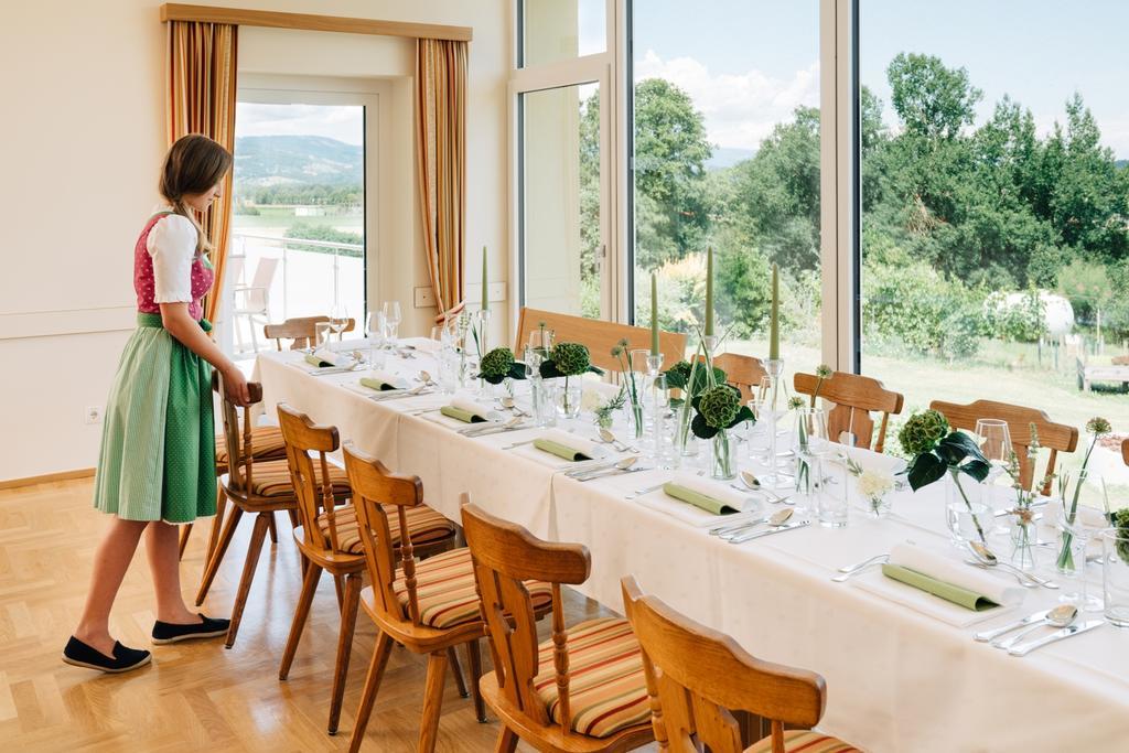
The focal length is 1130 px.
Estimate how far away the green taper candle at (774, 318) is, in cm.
258.0
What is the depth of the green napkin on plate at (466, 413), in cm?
346.0
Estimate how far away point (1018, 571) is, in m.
2.090
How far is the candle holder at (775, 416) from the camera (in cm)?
274.0
